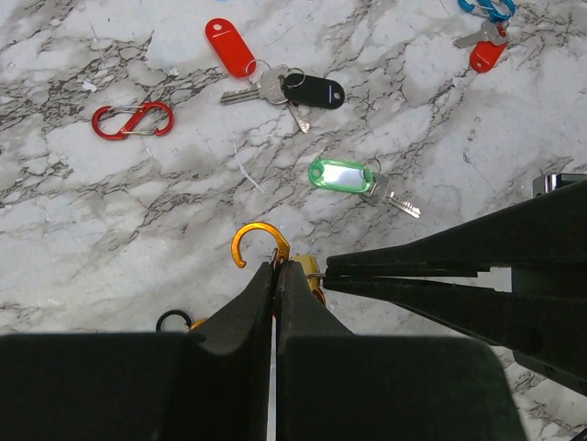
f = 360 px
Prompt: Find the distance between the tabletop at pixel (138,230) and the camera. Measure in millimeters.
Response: 235 millimeters.

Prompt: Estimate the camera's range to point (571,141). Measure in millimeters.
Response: 321 millimeters.

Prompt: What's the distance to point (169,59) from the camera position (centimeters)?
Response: 24.9 centimeters.

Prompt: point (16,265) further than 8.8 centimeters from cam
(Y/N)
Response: Y.

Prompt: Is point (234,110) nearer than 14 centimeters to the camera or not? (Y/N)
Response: N.

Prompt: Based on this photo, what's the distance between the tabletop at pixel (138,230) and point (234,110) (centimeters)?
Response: 10.6 centimeters.

